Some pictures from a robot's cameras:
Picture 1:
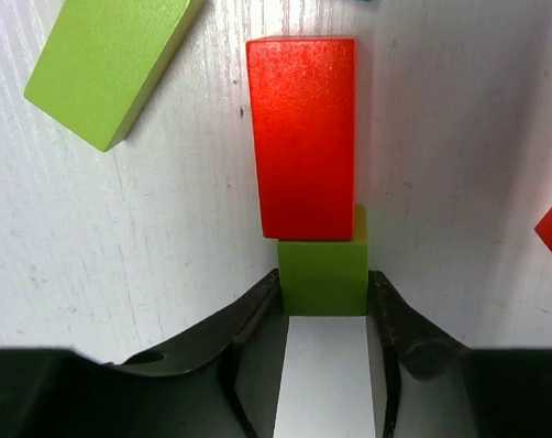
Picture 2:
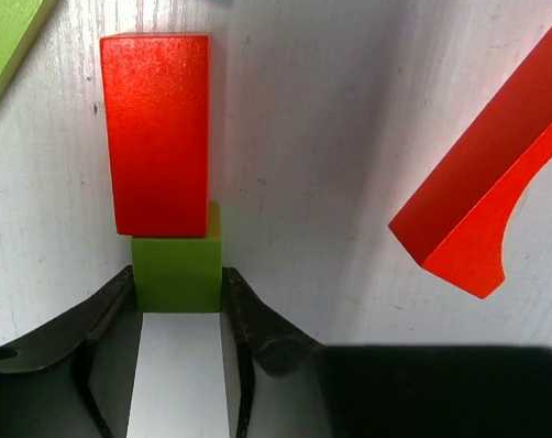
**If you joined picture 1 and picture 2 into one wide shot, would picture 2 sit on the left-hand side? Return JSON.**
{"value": "no"}

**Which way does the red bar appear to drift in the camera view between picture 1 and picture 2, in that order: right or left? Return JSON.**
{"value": "left"}

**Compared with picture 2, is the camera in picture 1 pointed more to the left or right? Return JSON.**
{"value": "left"}

